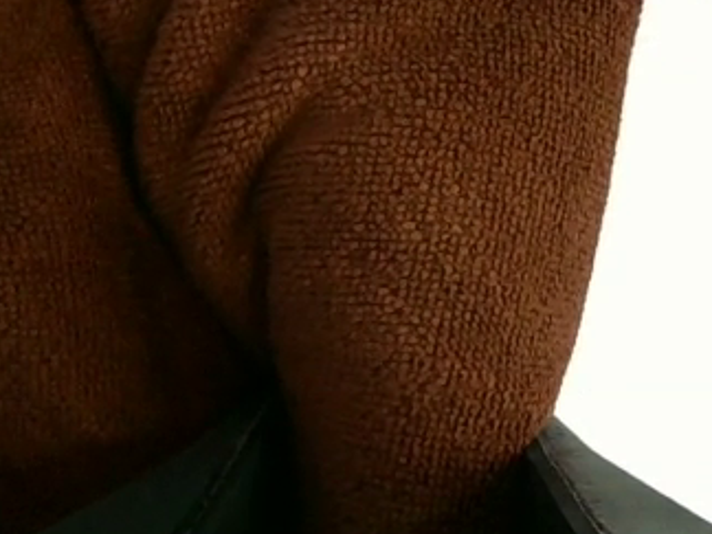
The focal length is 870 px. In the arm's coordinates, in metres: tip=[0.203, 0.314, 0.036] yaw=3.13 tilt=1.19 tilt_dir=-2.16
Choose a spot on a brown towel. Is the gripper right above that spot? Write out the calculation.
Brown towel: at (264, 34)
Where the gripper would land: (268, 393)
Error right in the picture ≈ -0.044 m
Error up in the picture ≈ 0.049 m
Picture right, in the arm's axes = (cos(yaw), sin(yaw)) = (cos(3.13), sin(3.13)) = (-1.000, 0.012)
Picture up, in the arm's axes = (-sin(yaw), cos(yaw)) = (-0.012, -1.000)
Move = error right × picture right + error up × picture up = -0.044 × (-1.000, 0.012) + 0.049 × (-0.012, -1.000) = (0.043, -0.050) m
New position = tip + move = (0.203, 0.314) + (0.043, -0.050) = (0.246, 0.264) m
Length of the move = √(0.043² + (-0.050)²) = 0.066 m
Lined up (within 0.02 m)? 0.066 ≥ 0.02, so no
